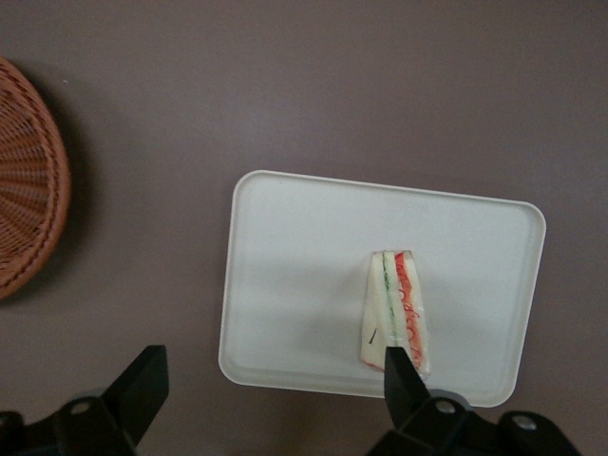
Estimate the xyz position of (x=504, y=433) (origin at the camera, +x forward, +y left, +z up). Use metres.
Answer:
(0.094, -0.051, -0.051)

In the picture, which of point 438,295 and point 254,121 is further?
point 438,295

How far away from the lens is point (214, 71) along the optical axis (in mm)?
421

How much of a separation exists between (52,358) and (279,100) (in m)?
0.422

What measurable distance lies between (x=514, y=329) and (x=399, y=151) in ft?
0.878

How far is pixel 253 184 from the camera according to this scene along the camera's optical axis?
434 millimetres

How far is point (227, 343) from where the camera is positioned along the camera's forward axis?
456 mm

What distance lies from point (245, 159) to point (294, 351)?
0.795 ft

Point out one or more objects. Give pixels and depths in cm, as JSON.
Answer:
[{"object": "tray", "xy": [286, 275], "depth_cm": 44.9}, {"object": "basket", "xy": [24, 181], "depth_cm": 41.7}, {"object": "sandwich", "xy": [398, 314], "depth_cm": 39.0}]

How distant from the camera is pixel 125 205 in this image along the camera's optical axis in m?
0.435

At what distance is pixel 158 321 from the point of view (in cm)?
45.3

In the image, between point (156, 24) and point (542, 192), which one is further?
point (542, 192)

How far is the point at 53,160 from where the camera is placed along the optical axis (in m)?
0.374

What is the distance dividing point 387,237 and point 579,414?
13.72 inches

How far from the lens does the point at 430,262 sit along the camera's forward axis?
451 mm

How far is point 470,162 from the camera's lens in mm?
439

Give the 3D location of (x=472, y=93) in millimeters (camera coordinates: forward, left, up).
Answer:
(430, -195, 164)
